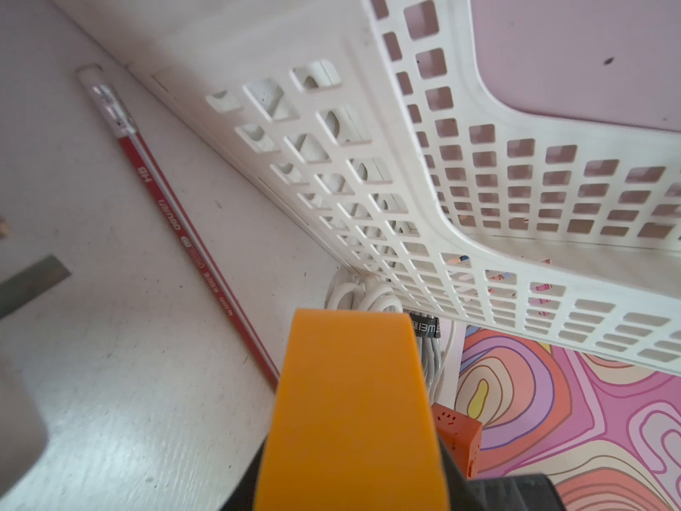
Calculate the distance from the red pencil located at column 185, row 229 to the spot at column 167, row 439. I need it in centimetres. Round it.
8 centimetres.

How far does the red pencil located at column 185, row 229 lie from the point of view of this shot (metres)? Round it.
0.12 metres.

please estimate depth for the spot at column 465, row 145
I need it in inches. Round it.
7 inches.

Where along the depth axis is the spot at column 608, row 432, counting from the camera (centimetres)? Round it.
56 centimetres.

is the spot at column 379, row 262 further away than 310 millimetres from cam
No.

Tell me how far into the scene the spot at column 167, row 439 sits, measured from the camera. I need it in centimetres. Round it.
12 centimetres.

